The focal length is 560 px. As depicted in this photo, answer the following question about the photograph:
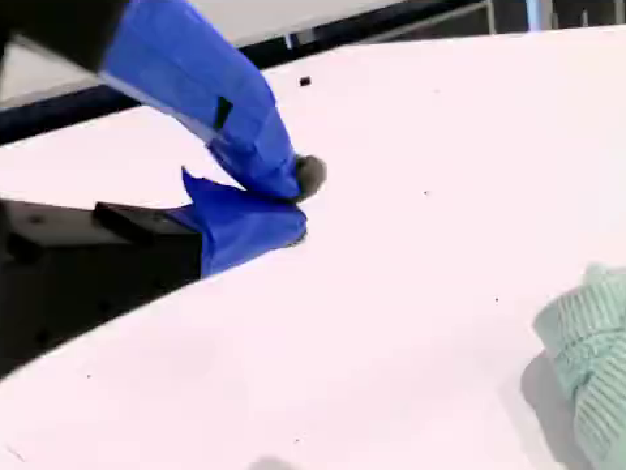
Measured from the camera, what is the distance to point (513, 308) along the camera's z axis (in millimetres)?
174

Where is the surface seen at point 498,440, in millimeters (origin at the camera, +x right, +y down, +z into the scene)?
(43, 52, 129)

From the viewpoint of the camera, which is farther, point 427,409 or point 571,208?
point 571,208

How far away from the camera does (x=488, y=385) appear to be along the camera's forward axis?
0.479 feet

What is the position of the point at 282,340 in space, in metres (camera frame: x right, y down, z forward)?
(-0.010, 0.040, 0.195)

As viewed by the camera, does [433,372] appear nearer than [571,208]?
Yes

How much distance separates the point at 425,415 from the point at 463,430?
0.011m

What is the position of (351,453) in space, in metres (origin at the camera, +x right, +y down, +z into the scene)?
(0.010, 0.058, 0.139)

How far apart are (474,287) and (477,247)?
34 millimetres

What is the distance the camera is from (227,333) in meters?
0.211

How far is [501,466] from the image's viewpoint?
0.122 m

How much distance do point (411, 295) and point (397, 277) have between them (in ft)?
0.056

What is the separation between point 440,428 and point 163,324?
0.130 m

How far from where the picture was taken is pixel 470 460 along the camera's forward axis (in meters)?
0.126

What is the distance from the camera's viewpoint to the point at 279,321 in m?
0.208

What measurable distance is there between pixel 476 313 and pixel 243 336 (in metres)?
0.083

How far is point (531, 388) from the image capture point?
14.1 centimetres

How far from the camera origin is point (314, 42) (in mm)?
1100

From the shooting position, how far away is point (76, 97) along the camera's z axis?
37.13 inches

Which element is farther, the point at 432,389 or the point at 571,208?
the point at 571,208

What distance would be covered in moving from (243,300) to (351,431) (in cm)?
9.8
